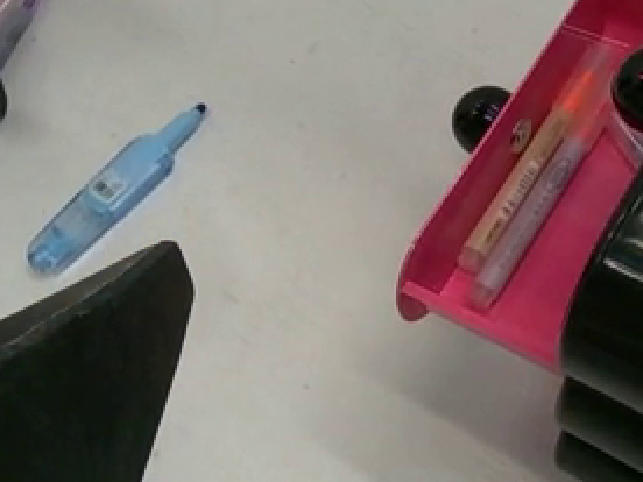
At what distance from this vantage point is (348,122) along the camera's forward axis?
490 mm

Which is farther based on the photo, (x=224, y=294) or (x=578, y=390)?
(x=224, y=294)

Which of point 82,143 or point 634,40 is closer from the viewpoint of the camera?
point 634,40

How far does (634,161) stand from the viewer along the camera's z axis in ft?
1.172

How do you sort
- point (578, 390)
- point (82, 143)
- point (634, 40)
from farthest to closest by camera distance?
point (82, 143) > point (634, 40) > point (578, 390)

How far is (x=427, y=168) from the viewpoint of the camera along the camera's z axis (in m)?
0.467

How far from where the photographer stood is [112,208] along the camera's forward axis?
0.484 meters

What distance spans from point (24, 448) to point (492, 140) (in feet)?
0.854

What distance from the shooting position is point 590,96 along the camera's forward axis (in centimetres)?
37.0

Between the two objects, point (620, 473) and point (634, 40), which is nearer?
point (620, 473)

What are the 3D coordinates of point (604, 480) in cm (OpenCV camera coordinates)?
(10.9, 9.2, 34.5)

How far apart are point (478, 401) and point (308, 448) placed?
0.254ft

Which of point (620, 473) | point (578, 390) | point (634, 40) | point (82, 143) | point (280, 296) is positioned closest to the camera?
point (578, 390)

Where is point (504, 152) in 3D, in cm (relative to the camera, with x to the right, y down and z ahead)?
(7.1, -3.4, 34.8)

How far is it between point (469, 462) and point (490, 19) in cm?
24.7

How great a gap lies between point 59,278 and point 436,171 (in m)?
0.196

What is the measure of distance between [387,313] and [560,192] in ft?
0.374

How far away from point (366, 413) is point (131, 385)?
290 mm

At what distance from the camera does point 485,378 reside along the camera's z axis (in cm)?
41.1

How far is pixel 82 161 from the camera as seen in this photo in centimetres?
51.5

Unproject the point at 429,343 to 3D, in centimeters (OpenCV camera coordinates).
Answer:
(5.1, 4.7, 42.5)

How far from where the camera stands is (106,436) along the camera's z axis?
127 mm

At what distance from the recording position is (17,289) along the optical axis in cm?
48.5
